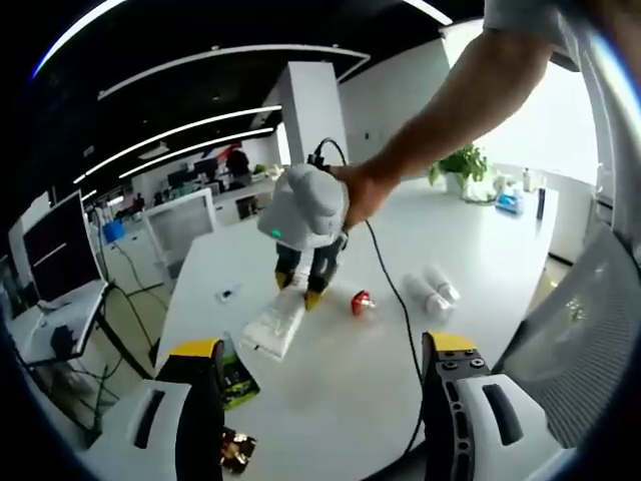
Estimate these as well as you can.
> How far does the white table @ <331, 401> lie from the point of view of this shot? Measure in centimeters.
21.1 centimeters
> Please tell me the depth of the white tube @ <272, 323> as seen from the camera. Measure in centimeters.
22.8 centimeters
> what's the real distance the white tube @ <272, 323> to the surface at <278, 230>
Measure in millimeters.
116 millimeters
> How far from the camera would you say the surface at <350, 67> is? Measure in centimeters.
280.9 centimeters
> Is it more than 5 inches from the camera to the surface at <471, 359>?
nope
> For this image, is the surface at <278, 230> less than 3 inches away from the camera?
nope
